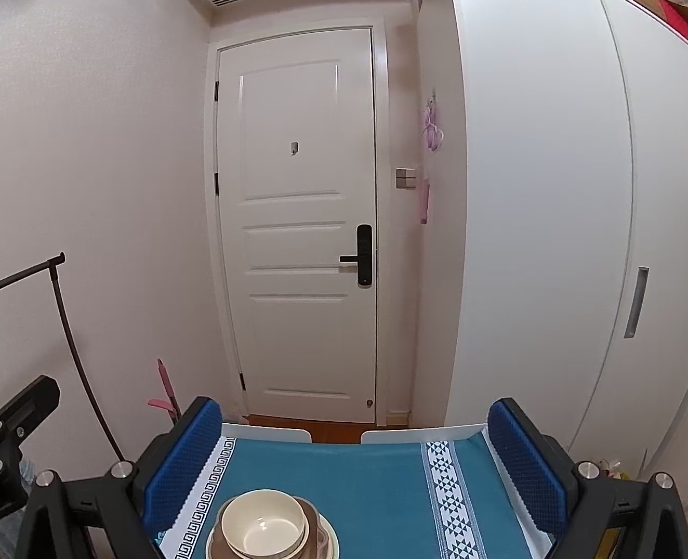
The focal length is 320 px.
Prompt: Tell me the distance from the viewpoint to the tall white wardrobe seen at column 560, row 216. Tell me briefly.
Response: About 61.4 centimeters.

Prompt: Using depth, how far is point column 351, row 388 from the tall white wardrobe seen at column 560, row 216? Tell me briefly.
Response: roughly 133.9 centimeters

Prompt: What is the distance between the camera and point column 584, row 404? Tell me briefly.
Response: Somewhere near 73.0 centimeters.

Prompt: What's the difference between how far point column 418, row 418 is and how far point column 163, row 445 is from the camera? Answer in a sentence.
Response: Point column 418, row 418 sits 111.1 centimeters further back.

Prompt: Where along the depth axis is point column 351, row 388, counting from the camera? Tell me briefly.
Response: About 162.6 centimeters from the camera.

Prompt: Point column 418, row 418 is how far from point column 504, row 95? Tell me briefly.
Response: About 116.6 centimeters.

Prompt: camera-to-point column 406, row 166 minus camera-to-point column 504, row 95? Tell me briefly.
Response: Roughly 74.7 centimeters.

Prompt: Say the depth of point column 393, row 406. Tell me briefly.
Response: Maybe 162.9 centimeters.

